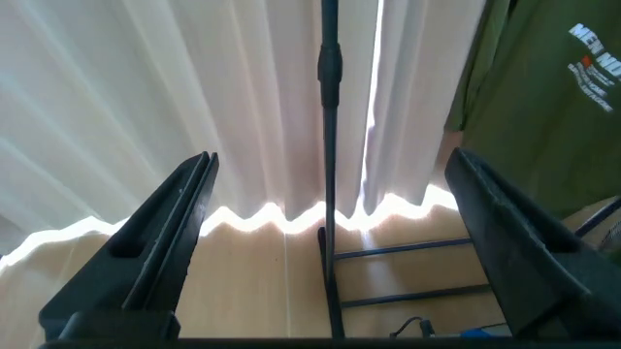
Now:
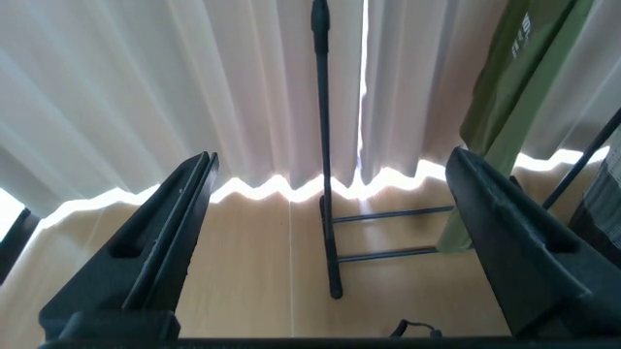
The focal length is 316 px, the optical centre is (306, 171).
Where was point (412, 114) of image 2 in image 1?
[426, 146]
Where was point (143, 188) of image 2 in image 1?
[119, 218]
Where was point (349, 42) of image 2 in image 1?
[358, 72]
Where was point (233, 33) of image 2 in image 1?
[215, 60]
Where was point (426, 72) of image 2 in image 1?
[446, 102]
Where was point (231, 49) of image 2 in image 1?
[213, 78]
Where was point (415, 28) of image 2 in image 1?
[438, 54]
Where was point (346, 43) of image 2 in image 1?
[355, 73]
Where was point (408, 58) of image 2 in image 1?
[426, 87]
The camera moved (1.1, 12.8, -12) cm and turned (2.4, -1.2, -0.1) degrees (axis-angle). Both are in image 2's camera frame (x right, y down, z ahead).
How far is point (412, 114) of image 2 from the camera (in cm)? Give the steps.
In image 1: (426, 146)
Lens distortion: small
With the camera's turn undone = (426, 146) rotated by (-2.4, 1.2, 0.1) degrees = (433, 159)
Shift in y = 159 - 114 = 45 px
Pixels from centre = 159 - 171 = -12 px
Depth = (focal length * move down - pixels from centre * move ahead) / shift = (316 * 12.8 - (-12) * (-12)) / 45 = (4044.8 - 144) / 45 = 3900.8 / 45 = 86.7 cm
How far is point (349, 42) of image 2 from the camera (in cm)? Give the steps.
In image 1: (358, 72)
Lens distortion: small
With the camera's turn undone = (358, 72) rotated by (-2.4, 1.2, 0.1) degrees = (364, 86)
Shift in y = 86 - 42 = 44 px
Pixels from centre = 86 - 171 = -85 px
Depth = (focal length * move down - pixels from centre * move ahead) / shift = (316 * 12.8 - (-85) * (-12)) / 44 = (4044.8 - 1020) / 44 = 3024.8 / 44 = 68.7 cm
